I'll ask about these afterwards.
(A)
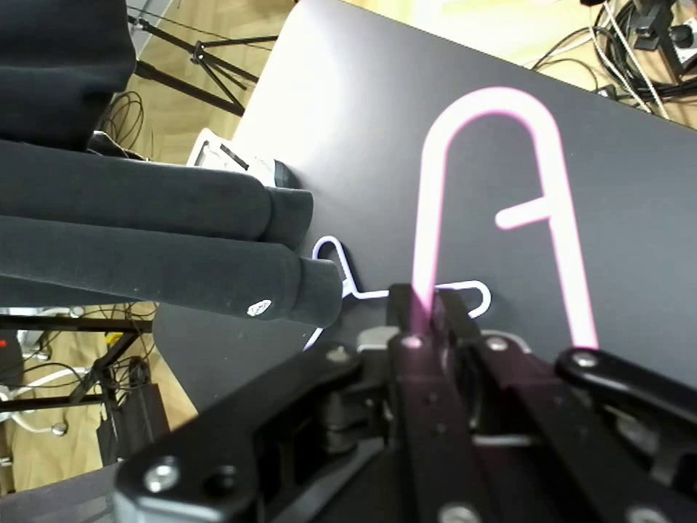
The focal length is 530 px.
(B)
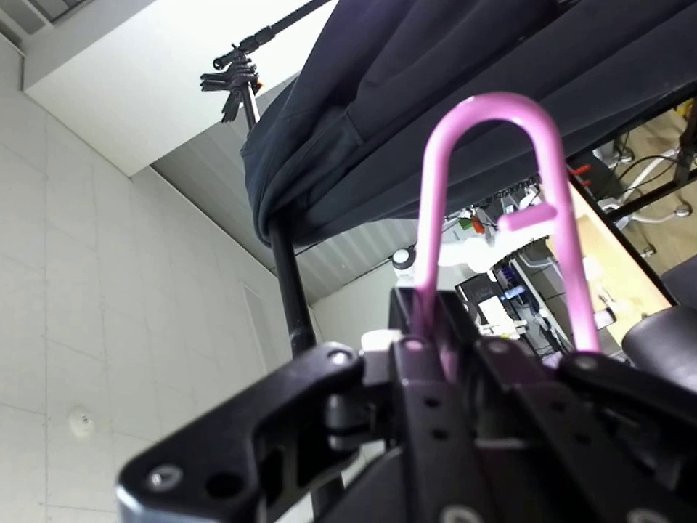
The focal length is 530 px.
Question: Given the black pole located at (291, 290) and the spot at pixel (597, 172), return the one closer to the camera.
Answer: the black pole located at (291, 290)

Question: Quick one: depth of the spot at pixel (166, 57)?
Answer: 270.9 centimeters

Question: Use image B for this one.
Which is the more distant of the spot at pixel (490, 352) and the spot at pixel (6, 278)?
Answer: the spot at pixel (6, 278)

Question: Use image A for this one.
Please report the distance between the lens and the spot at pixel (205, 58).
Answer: 170.9 centimeters

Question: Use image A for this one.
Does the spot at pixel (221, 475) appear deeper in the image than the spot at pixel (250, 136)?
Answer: no

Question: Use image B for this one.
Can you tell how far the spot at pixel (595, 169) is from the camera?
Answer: 282.4 centimeters

